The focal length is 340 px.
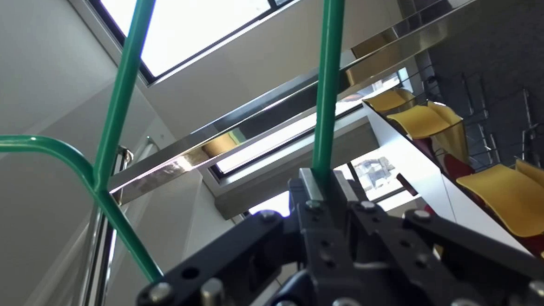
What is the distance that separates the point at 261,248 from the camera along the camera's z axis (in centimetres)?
10.8

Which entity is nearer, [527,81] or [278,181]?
[527,81]

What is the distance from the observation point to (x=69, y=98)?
228.3cm

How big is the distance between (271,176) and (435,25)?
3.980 m

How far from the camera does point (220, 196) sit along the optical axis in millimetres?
4294

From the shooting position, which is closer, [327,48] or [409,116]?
[327,48]

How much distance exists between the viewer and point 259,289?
116 mm

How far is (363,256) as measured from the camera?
0.119 metres

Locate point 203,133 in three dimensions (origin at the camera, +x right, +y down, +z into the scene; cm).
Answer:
(-6.3, -1.8, 31.3)

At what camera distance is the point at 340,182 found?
15.4cm

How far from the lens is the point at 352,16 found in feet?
12.475

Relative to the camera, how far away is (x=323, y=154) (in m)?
0.158

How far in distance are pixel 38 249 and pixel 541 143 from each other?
3.515 m

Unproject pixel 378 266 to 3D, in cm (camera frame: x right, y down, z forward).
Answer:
(3.3, 3.5, 10.5)

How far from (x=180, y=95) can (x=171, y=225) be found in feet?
5.845

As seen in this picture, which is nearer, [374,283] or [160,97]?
[374,283]

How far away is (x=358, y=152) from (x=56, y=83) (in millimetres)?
3249

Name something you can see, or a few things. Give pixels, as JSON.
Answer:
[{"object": "green coat hanger", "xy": [330, 77]}]
